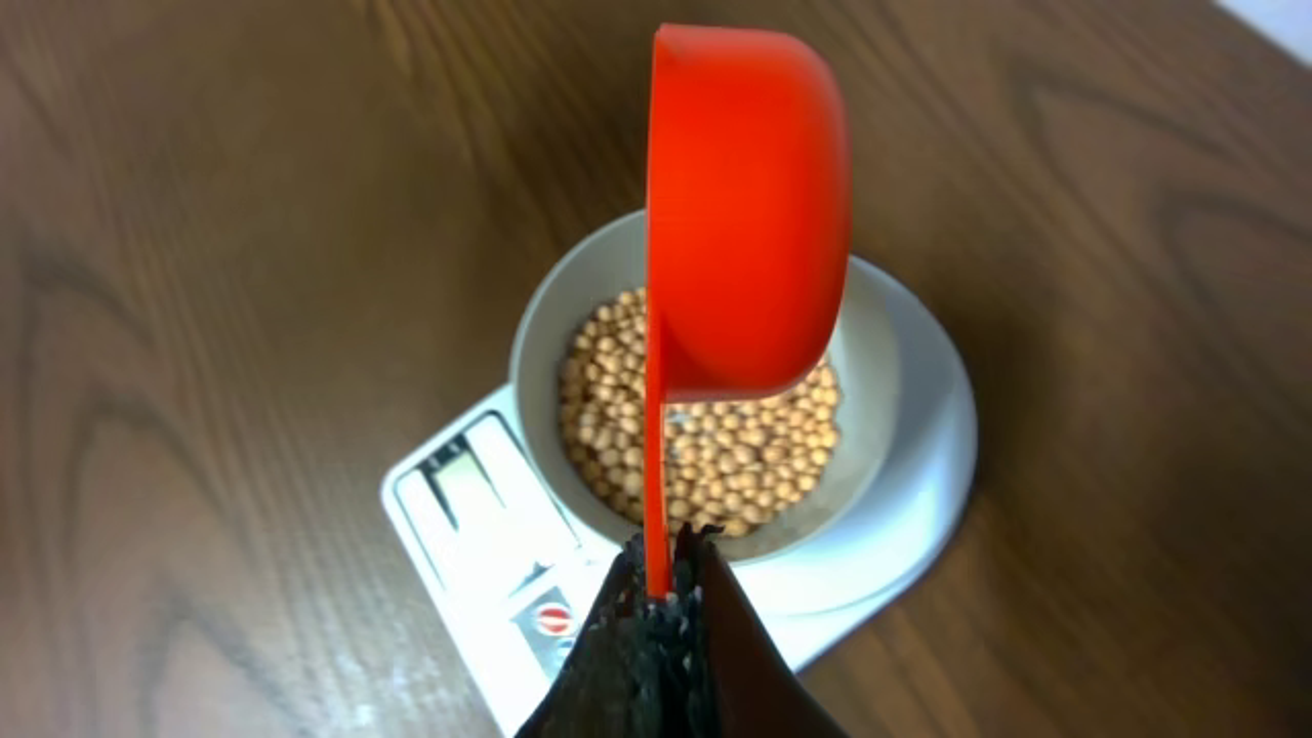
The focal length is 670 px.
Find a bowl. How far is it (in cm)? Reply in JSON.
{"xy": [599, 269], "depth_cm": 23.3}
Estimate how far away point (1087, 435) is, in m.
0.268
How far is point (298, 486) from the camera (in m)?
0.295
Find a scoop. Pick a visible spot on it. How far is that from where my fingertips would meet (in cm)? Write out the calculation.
Where the fingertips would meet: pixel (648, 609), depth ≈ 9.5 cm
Scoop: pixel (749, 171), depth ≈ 8.7 cm
Ahead = object depth − fingertip depth = 8.7 − 9.5 = -0.8 cm
Right of the fingertips ≈ 1.3 cm
Down from the fingertips ≈ -6.0 cm
Total distance = √(ahead² + right² + down²) = √((-0.8)² + 1.3² + (-6.0)²) = 6.2 cm
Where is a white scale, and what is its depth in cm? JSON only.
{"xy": [513, 562], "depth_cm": 25.8}
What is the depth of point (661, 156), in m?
0.087
